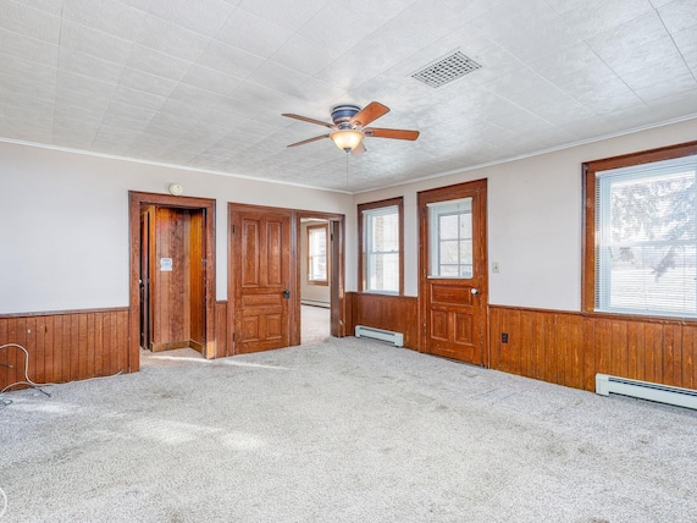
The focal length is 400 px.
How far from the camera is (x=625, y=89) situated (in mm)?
2904

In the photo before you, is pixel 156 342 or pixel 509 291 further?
pixel 156 342

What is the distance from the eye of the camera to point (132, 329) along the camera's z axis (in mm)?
4878

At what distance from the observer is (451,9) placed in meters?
1.99

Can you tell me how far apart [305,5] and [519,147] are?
3140mm

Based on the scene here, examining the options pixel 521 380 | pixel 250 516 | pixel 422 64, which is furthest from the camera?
pixel 521 380

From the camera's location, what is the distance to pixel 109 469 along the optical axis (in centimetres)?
253

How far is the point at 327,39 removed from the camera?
227cm

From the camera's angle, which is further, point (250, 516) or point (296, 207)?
point (296, 207)

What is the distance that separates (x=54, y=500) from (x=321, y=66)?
2.95 metres

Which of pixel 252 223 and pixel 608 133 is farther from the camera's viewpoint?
pixel 252 223

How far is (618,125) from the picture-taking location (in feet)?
11.9

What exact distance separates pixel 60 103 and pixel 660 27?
4132 millimetres

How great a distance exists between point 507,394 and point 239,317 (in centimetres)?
369

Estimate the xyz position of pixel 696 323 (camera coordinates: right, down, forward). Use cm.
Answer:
(302, 53, 339)

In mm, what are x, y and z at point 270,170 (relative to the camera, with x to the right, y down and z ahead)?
(-1059, -1236, 5429)

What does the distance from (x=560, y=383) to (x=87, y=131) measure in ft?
18.0

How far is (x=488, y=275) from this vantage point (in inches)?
198

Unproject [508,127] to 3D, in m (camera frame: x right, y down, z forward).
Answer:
(1.50, -1.26, 3.71)

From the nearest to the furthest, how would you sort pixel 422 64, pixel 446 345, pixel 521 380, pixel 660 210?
pixel 422 64 < pixel 660 210 < pixel 521 380 < pixel 446 345

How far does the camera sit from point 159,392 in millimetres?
4067

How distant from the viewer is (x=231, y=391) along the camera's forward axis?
13.4ft

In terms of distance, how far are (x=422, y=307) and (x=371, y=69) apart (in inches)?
156
